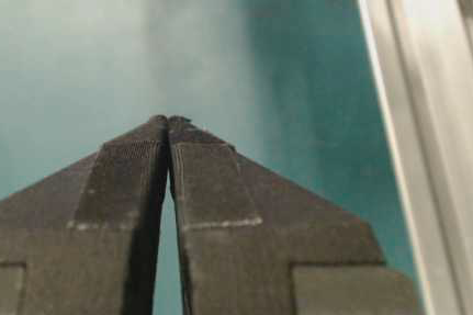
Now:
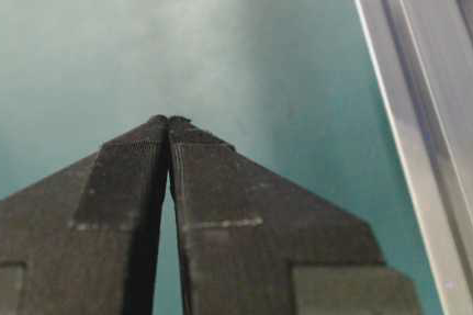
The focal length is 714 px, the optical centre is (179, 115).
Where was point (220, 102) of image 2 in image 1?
[217, 102]
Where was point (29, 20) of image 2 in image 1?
out of view
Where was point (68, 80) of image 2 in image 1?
[61, 65]
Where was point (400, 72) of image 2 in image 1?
[400, 89]
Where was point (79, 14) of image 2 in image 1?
out of view
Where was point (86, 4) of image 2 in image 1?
out of view
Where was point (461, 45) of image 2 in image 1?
[462, 66]
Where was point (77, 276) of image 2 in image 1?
on the gripper
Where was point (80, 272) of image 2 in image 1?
on the gripper
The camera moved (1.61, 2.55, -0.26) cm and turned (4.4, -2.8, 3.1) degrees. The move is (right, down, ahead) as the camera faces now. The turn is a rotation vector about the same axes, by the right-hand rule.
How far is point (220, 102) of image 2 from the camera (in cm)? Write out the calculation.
Same point in image 1: (217, 102)
Lens distortion: small
Corrected for the turn = (217, 102) rotated by (-4.4, 2.8, -3.1) degrees = (253, 154)
Parallax in y = 154 - 102 = 52 px
Pixels from centre = 154 - 115 = 39 px
Depth = (focal length * move down - pixels from centre * move ahead) / parallax = (714 * 2.55 - 39 * (-0.26)) / 52 = (1820.7 - (-10.14)) / 52 = 1830.84 / 52 = 35.2 cm
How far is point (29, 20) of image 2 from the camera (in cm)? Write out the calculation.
Same point in image 1: out of view, so can't triangulate
Estimated depth ≈ 43.7 cm
